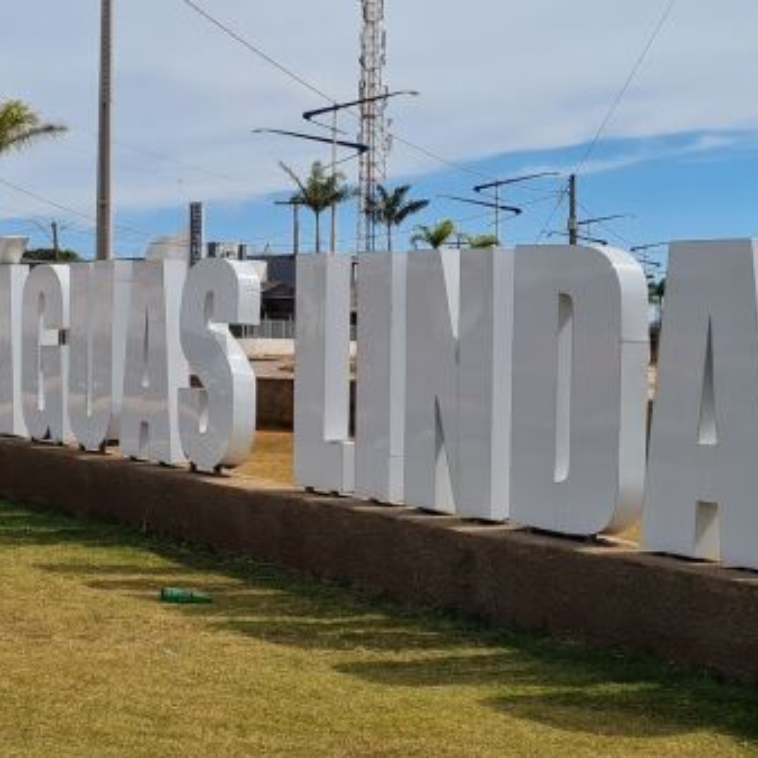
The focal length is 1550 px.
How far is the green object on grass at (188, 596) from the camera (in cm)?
911.7
